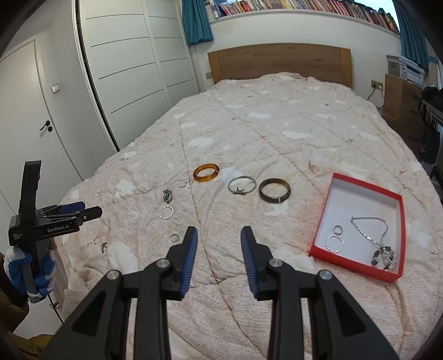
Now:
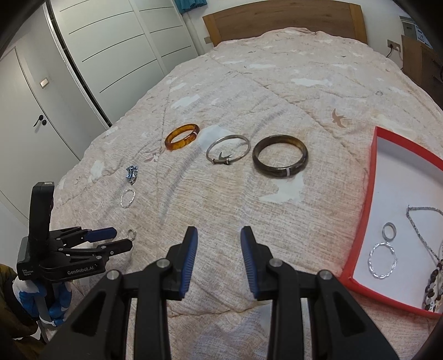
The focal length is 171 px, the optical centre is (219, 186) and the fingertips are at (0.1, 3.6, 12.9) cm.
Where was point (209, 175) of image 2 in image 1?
[232, 200]
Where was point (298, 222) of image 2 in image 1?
[285, 225]
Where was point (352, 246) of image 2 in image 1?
[315, 236]
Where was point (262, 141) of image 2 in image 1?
[264, 181]
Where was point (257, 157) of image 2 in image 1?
[261, 191]
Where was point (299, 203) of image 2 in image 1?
[285, 215]
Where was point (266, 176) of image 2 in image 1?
[267, 202]
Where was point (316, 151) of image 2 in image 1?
[295, 188]
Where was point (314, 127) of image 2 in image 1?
[295, 173]
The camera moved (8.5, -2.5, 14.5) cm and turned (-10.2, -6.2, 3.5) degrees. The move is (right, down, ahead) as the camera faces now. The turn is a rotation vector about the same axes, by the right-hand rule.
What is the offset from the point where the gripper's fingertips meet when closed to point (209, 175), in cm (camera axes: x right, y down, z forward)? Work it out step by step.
In image 1: (232, 200)
Lens distortion: small
Without the rotation = (232, 200) rotated by (10.2, 6.2, -3.5) degrees = (251, 168)
Shift in x = 251 - 209 = 42 px
Pixels from centre = 251 - 219 = 32 px
Depth = (focal length * move right - pixels from centre * move ahead) / shift = (171 * 8.5 - 32 * 14.5) / 42 = (1453.5 - 464) / 42 = 989.5 / 42 = 23.6 cm
Right of the camera = (x - centre x) * depth / focal length = (209 - 219) * 23.6 / 171 = -1.4 cm
Down from the camera = (y - centre y) * depth / focal length = (175 - 186) * 23.6 / 171 = -1.5 cm
Offset = (right, down, depth) - fingertips = (-1.4, -1.5, 23.6) - (0.1, 3.6, 12.9) = (-1.5, -5.1, 10.7) cm
Is that point where the fingertips would close? no
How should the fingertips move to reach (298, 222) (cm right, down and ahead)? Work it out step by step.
In image 1: (285, 225)
Lens distortion: small
Without the rotation = (285, 225) rotated by (10.2, 6.2, -3.5) degrees = (307, 190)
Shift in y = 190 - 222 = -32 px
Pixels from centre = 190 - 186 = 4 px
Depth = (focal length * move down - pixels from centre * move ahead) / shift = (171 * (-2.5) - 4 * 14.5) / (-32) = (-427.5 - 58) / (-32) = -485.5 / (-32) = 15.2 cm
Right of the camera: about 7.8 cm
Down from the camera: about 3.5 cm
Offset = (right, down, depth) - fingertips = (7.8, 3.5, 15.2) - (0.1, 3.6, 12.9) = (7.7, -0.1, 2.3) cm
Is that point where the fingertips would close? no
